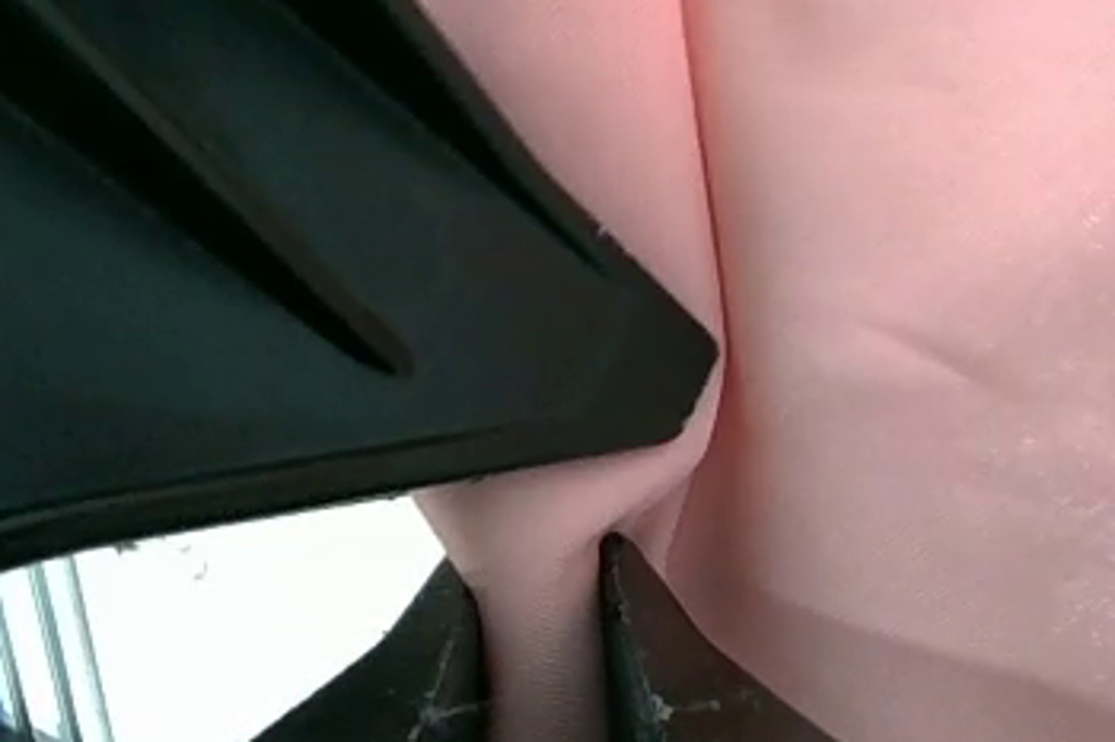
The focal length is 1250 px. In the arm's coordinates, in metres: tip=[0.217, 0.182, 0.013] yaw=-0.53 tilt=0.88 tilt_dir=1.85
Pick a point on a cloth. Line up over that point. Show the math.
Cloth: at (1059, 39)
Spot straight below the gripper: (604, 555)
Offset right in the picture ≈ 0.051 m
Offset up in the picture ≈ 0.063 m
Picture right, in the arm's axes = (cos(yaw), sin(yaw)) = (cos(-0.53), sin(-0.53)) = (0.863, -0.506)
Picture up, in the arm's axes = (-sin(yaw), cos(yaw)) = (0.506, 0.863)
Move = offset right × picture right + offset up × picture up = 0.051 × (0.863, -0.506) + 0.063 × (0.506, 0.863) = (0.076, 0.029) m
Goal = tip + move = (0.217, 0.182) + (0.076, 0.029) = (0.293, 0.211) m
Length of the move = √(0.076² + 0.029²) = 0.081 m
Lined up already (within 0.02 m)? 0.081 ≥ 0.02, so no
